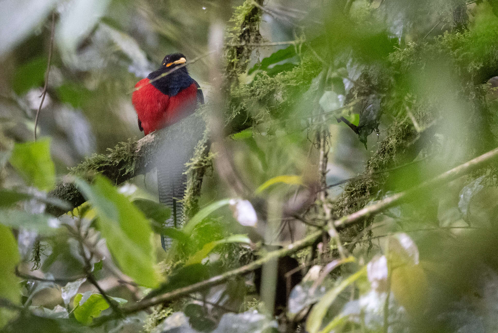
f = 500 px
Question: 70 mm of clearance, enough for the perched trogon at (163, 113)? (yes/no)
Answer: No

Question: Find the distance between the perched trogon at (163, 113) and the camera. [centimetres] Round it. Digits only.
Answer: 79

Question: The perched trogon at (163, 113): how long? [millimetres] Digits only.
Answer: 297

